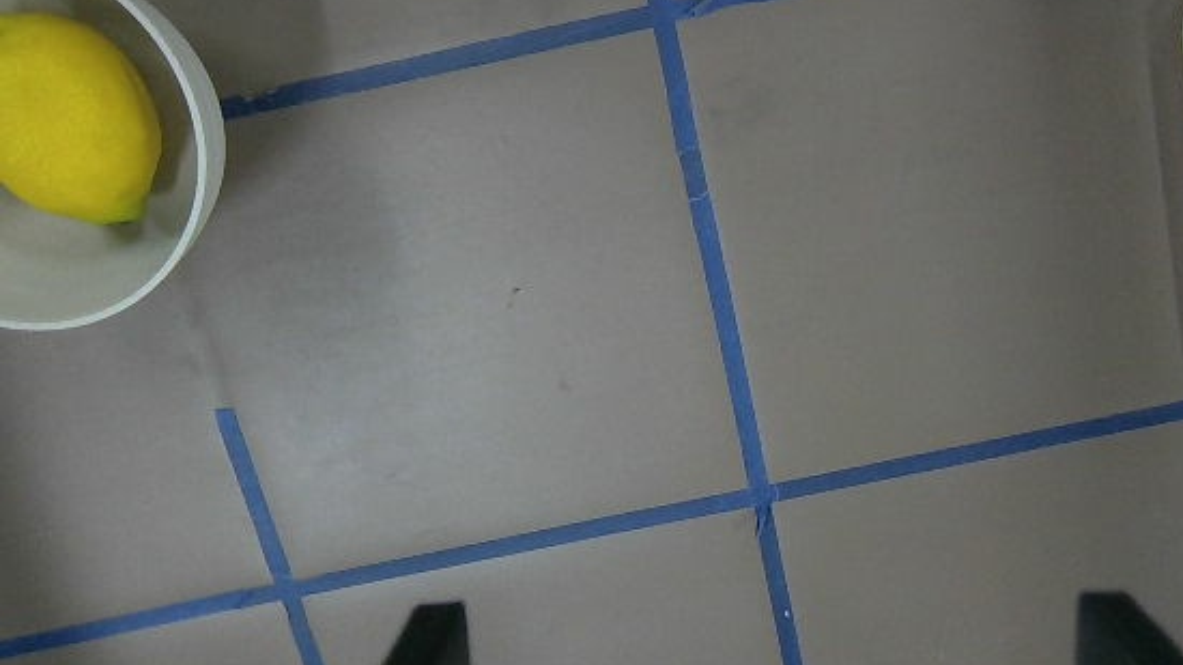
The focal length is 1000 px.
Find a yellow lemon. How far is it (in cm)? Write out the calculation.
Pixel: (78, 119)
Endpoints: (80, 24), (80, 218)
Apparent size = 218 − 24 = 194 px
Actual size ≈ 7.9 cm
Distance from the camera = focal length × actual size / apparent size = 1000 × 7.9 / 194 = 40.7 cm
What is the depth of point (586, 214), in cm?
46.2
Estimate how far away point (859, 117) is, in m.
0.453
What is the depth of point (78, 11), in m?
0.423
